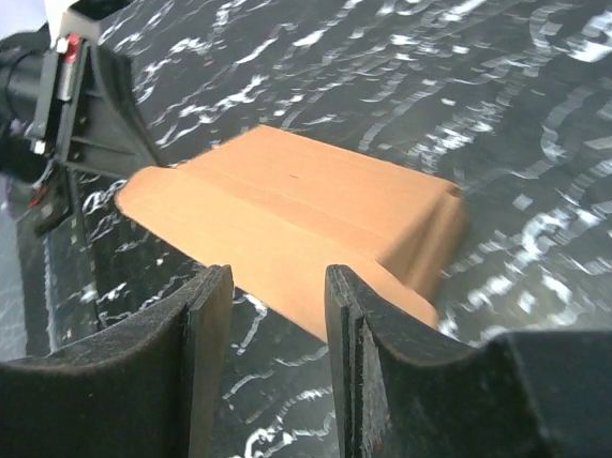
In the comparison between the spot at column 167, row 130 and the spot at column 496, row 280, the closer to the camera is the spot at column 496, row 280.
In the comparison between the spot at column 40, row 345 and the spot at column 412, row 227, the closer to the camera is the spot at column 412, row 227.
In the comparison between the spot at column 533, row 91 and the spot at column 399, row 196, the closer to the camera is the spot at column 399, row 196.
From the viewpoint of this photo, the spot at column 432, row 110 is 34.5 cm away.
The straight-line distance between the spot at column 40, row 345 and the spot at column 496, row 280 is 49.8 cm.
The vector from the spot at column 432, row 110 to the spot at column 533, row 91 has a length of 7.3 cm.
